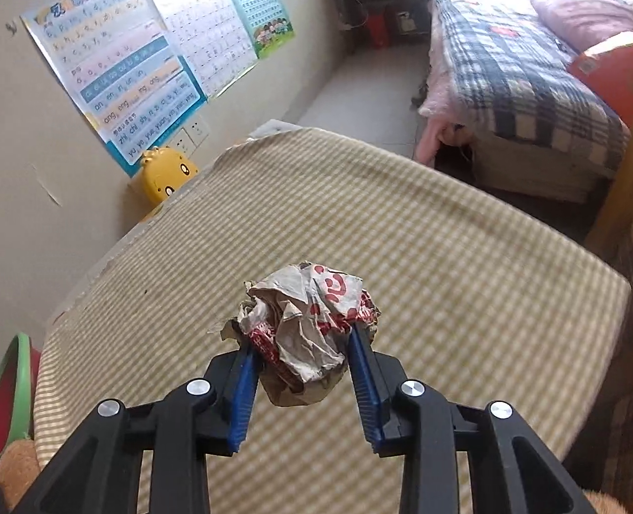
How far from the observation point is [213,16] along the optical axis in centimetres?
78.3

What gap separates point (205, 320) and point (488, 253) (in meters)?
0.252

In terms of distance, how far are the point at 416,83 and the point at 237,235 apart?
1517 millimetres

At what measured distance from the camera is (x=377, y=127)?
118.2cm

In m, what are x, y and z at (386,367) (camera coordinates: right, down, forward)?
(0.021, 0.033, 0.085)

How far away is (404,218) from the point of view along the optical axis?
10.43 inches

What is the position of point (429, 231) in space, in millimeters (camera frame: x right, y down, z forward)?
(98, -22, 248)

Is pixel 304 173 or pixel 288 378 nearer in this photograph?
pixel 288 378

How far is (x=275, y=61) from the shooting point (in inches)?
45.91

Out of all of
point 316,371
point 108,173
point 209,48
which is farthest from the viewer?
point 209,48

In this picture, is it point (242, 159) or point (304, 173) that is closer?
point (304, 173)

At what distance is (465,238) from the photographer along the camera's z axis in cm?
23.4

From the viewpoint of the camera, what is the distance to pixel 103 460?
0.133ft

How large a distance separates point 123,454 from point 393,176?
0.308 meters

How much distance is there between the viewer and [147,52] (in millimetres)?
614

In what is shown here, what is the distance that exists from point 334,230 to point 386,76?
5.353 ft

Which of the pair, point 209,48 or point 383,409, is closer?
point 383,409

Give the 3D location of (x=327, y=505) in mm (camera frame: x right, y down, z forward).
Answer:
(9, 158, 144)

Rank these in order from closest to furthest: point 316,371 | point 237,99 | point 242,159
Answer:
point 316,371
point 242,159
point 237,99

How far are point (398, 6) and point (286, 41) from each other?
115.3cm

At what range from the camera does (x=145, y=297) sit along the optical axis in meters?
0.301

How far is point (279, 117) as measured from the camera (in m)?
1.260

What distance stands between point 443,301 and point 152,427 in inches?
7.89
